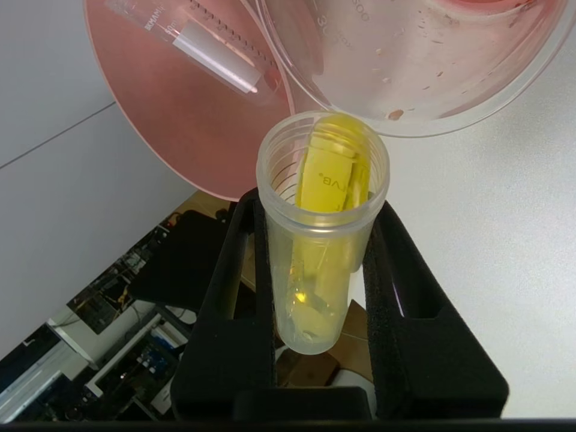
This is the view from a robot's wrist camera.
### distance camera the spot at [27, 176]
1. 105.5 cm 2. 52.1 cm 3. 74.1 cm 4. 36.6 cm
4.

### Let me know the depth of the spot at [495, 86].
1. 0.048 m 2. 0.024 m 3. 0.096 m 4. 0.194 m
3.

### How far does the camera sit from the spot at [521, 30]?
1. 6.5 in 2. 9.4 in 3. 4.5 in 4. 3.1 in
1.

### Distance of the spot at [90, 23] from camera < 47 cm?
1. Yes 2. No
1.

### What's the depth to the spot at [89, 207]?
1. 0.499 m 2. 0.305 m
1.

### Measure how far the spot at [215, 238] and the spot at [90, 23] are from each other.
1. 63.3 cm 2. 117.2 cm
2.

